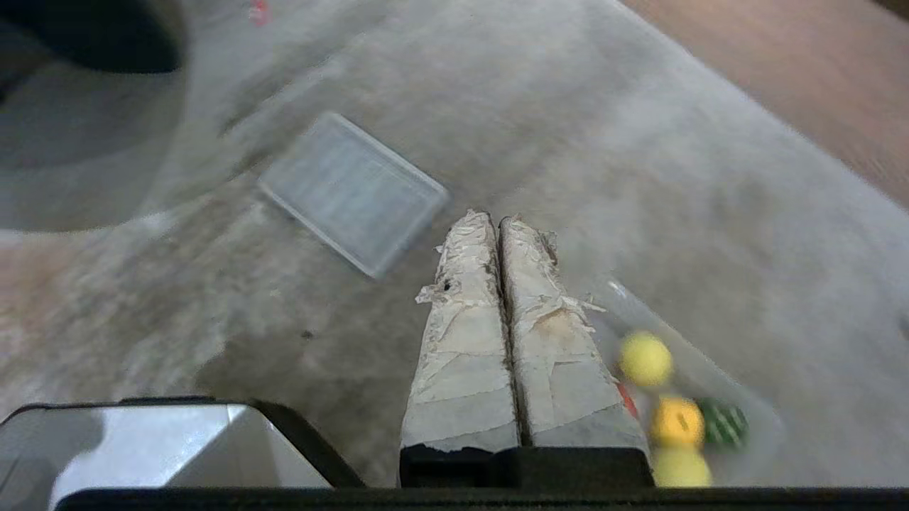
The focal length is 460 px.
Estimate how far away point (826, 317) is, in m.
0.631
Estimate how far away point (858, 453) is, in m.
0.577
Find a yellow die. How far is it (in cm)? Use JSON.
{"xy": [678, 422], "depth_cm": 55.3}
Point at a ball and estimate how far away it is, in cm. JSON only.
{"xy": [644, 360], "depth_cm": 57.6}
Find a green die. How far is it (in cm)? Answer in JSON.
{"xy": [725, 424], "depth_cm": 54.8}
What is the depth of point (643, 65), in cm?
79.0
